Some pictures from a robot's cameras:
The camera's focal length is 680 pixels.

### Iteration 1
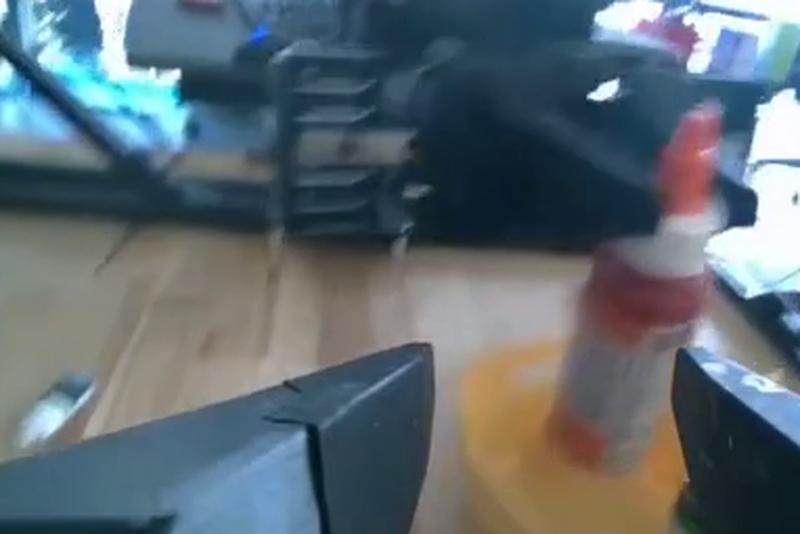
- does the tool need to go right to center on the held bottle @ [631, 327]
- yes

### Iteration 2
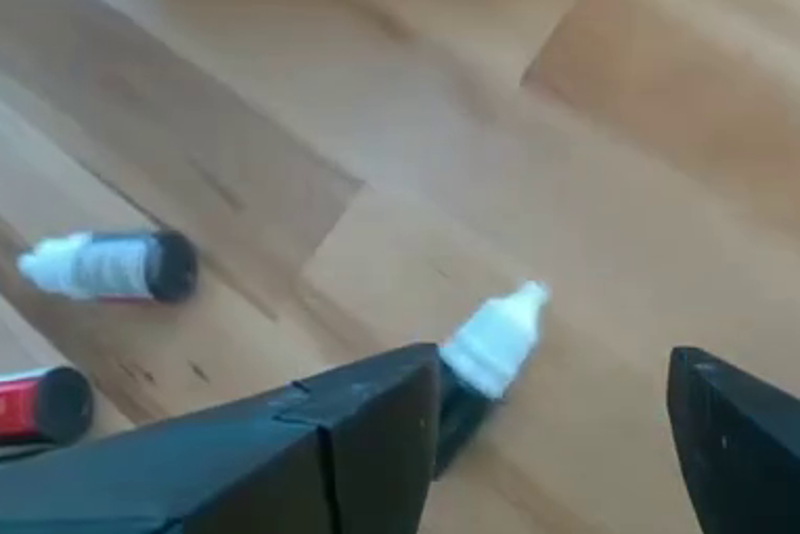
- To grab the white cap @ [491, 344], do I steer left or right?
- left
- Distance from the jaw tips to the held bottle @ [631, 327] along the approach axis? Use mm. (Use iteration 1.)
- 65 mm

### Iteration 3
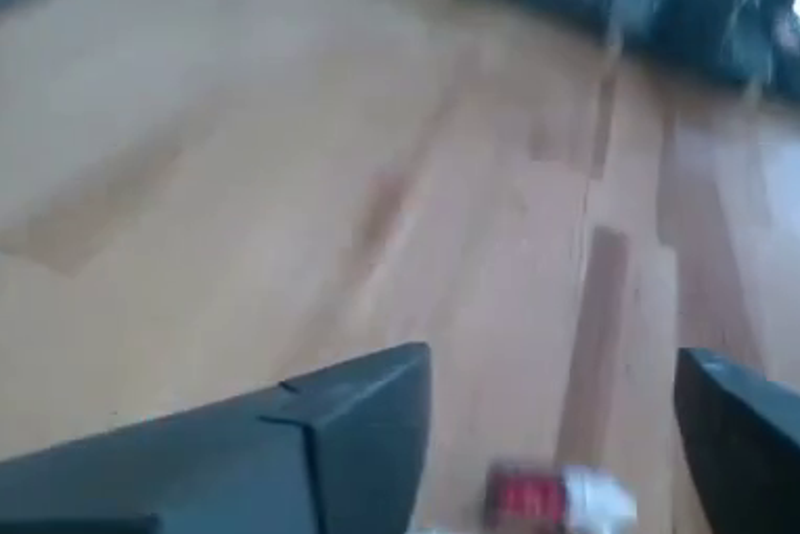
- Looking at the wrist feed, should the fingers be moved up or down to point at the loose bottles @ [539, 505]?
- down
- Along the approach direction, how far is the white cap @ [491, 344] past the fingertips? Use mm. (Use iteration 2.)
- 49 mm

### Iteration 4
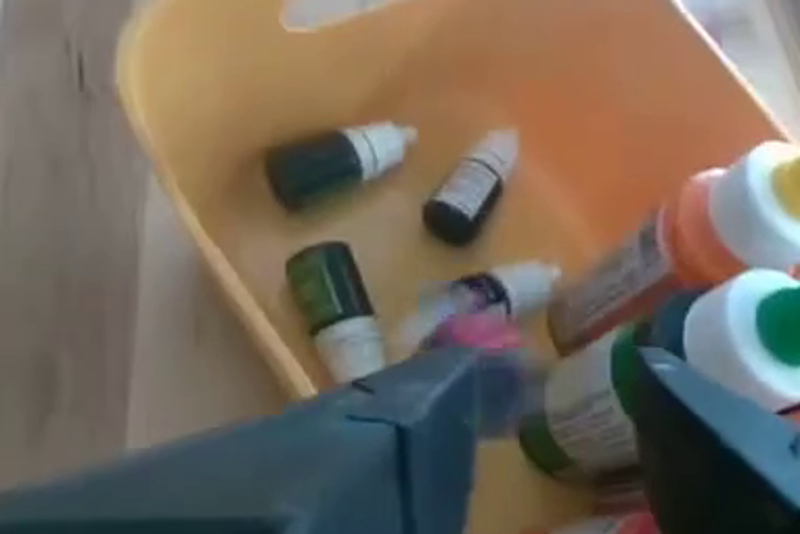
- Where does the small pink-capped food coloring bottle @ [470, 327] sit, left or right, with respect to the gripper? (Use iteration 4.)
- left
